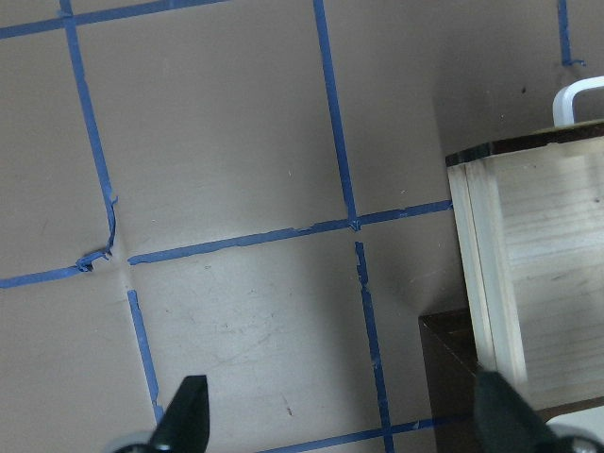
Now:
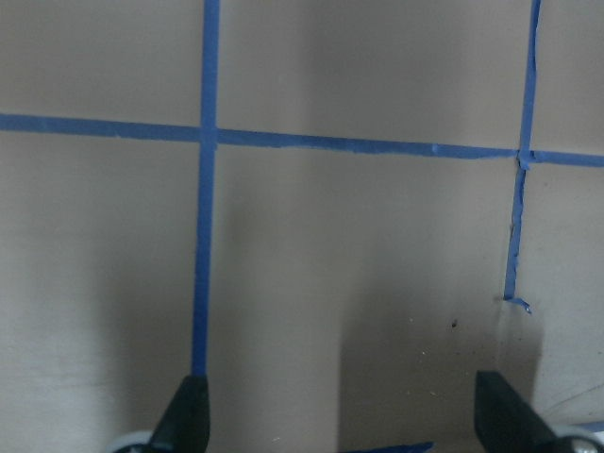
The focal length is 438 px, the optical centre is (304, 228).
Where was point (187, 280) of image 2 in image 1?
[321, 88]
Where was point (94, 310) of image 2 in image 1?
[268, 117]
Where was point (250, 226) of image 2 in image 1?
[355, 42]
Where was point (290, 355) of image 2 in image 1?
[400, 131]
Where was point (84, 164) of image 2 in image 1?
[244, 23]
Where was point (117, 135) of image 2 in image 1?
out of view
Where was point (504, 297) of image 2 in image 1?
[562, 63]
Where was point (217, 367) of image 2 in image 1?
[352, 146]
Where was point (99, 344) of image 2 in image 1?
[275, 140]
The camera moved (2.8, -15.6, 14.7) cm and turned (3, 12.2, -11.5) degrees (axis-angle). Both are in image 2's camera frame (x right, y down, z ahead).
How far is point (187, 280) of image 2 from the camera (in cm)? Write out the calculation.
Same point in image 1: (321, 88)
Lens distortion: small
With the camera's turn undone = (321, 88) rotated by (-3, -12.2, 11.5) degrees = (253, 109)
Parallax in y = 109 − 280 = -171 px
Pixels from centre = 109 − 228 = -119 px
Depth = (focal length × move down − pixels from centre × move ahead) ÷ parallax = (438 × (-15.6) − (-119) × 14.7) ÷ (-171) = (-6832.8 − (-1749.3)) ÷ (-171) = -5083.5 ÷ (-171) = 29.7 cm
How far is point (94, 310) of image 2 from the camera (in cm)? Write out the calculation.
Same point in image 1: (268, 117)
Lens distortion: small
With the camera's turn undone = (268, 117) rotated by (-3, -12.2, 11.5) degrees = (194, 123)
Parallax in y = 123 − 310 = -187 px
Pixels from centre = 123 − 228 = -105 px
Depth = (focal length × move down − pixels from centre × move ahead) ÷ parallax = (438 × (-15.6) − (-105) × 14.7) ÷ (-187) = (-6832.8 − (-1543.5)) ÷ (-187) = -5289.3 ÷ (-187) = 28.3 cm
